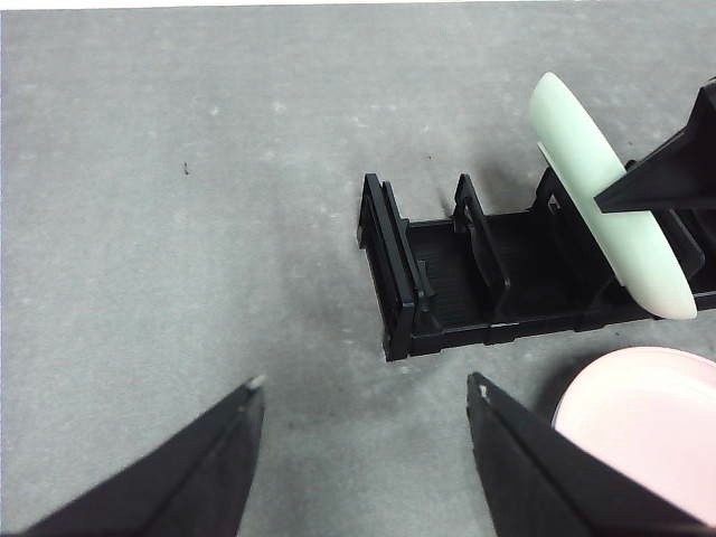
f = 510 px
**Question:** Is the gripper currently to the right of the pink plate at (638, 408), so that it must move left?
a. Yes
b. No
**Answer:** b. No

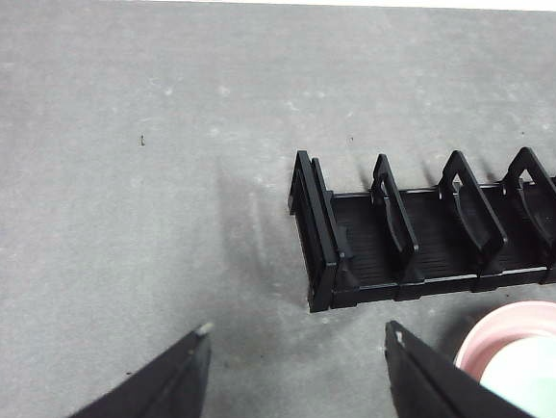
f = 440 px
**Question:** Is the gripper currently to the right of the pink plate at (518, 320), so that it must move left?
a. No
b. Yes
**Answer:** a. No

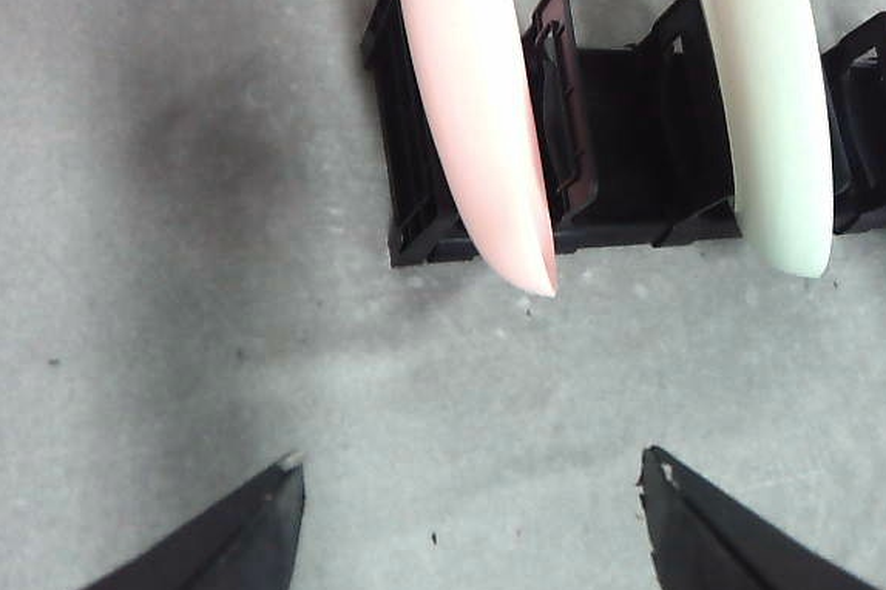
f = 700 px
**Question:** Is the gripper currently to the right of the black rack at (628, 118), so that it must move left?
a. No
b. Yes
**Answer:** a. No

